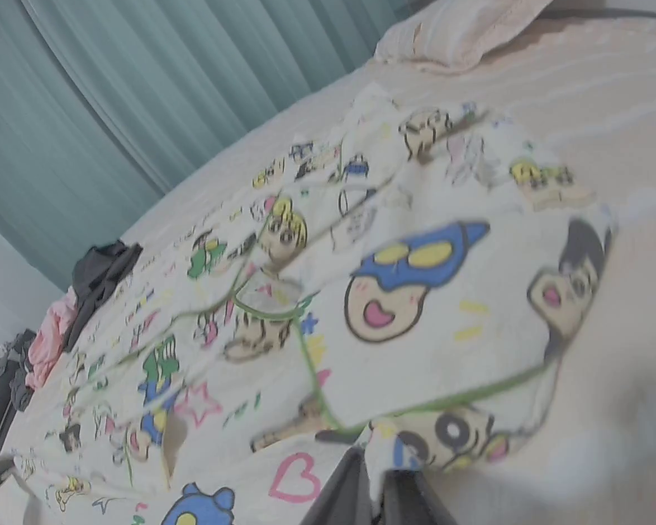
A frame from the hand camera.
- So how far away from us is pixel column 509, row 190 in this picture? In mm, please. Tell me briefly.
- From where the picture was taken, pixel column 509, row 190 is about 125 mm away.
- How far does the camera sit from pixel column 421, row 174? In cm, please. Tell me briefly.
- In camera coordinates, pixel column 421, row 174 has a depth of 18.0 cm.
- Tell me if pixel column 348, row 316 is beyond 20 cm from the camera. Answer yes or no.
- no
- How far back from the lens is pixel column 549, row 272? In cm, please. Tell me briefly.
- Pixel column 549, row 272 sits 7.3 cm from the camera.
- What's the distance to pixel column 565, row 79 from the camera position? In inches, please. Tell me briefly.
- Pixel column 565, row 79 has a depth from the camera of 8.1 in.
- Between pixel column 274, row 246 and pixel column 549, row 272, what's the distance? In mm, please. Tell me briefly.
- Taking depth into account, pixel column 274, row 246 and pixel column 549, row 272 are 166 mm apart.
